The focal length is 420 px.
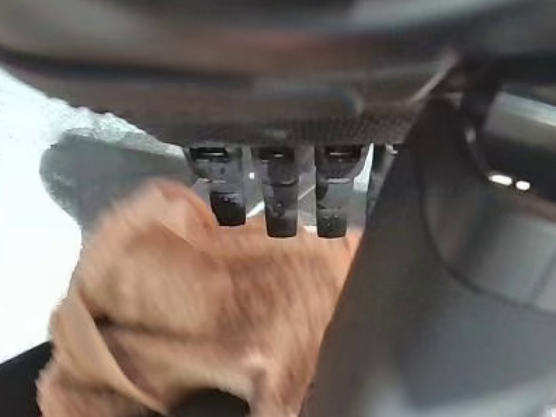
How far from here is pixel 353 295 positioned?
0.230ft

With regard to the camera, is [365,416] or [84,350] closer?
[365,416]

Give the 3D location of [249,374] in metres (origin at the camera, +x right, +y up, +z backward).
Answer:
(-0.011, -0.066, -0.162)

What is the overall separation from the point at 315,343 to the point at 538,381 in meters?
0.12

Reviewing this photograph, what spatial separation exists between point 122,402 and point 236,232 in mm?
80

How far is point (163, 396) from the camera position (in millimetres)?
162

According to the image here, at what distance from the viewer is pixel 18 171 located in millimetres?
701

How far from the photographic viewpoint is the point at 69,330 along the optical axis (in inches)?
6.51

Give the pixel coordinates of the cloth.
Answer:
[177, 310]

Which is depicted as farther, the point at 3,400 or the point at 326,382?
the point at 3,400

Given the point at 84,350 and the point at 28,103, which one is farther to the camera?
the point at 28,103

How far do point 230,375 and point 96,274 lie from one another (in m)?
0.07

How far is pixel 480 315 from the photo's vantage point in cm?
5.4

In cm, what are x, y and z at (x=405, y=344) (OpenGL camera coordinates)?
(1.9, -2.0, -6.0)

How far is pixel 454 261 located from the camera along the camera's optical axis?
0.05 m

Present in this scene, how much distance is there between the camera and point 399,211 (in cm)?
6.1

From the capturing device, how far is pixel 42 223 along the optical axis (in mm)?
821

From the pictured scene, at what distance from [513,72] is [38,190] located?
0.81m
